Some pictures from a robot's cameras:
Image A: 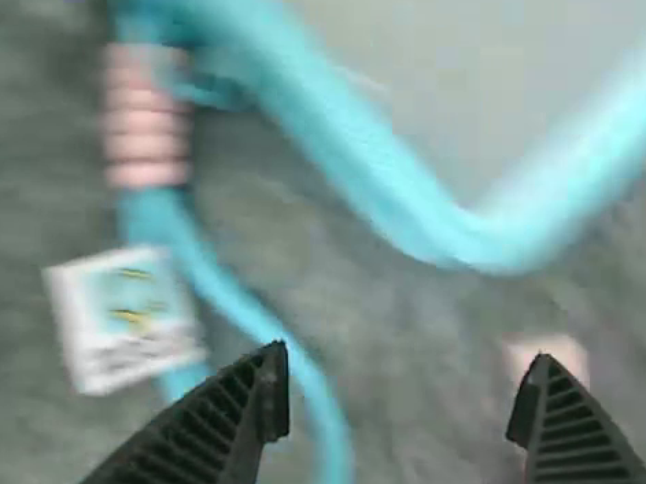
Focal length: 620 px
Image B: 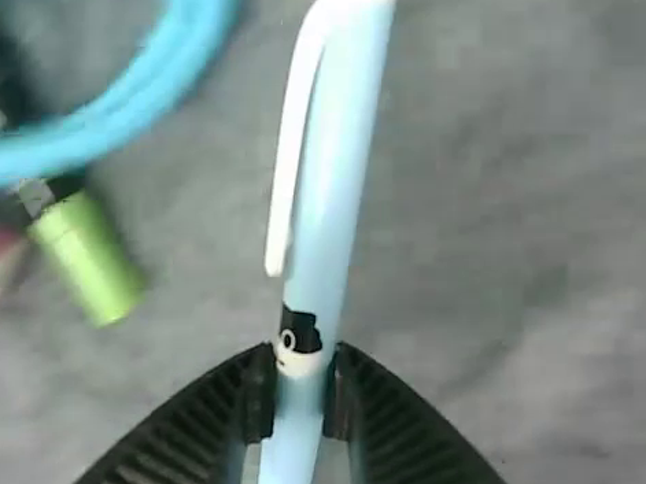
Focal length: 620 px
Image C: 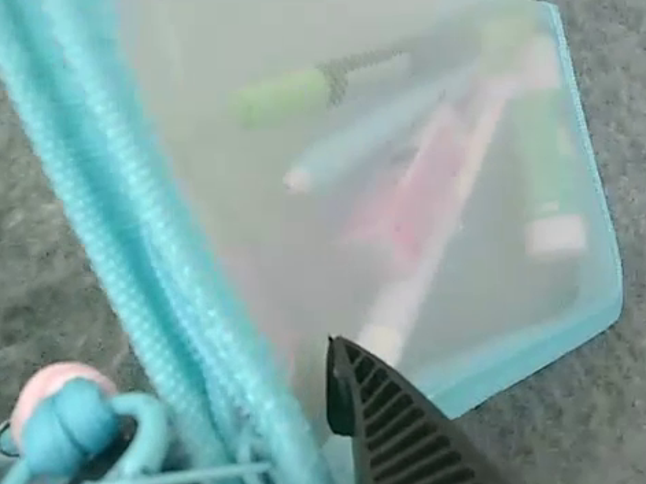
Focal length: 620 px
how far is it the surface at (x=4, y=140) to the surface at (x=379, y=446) 18.0 centimeters
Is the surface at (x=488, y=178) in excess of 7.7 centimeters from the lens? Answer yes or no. yes
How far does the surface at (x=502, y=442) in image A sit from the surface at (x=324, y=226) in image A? 7.7 centimeters
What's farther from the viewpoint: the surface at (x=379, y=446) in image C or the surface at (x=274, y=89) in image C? the surface at (x=274, y=89) in image C
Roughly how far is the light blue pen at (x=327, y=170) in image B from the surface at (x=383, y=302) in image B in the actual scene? 4.0 centimeters
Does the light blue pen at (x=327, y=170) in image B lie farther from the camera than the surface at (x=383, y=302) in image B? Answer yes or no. no
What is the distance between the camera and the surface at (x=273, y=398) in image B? 12.1 centimeters
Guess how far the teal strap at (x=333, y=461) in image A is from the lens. 16.2 centimeters
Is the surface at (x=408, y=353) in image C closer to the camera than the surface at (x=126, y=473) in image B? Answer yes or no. no
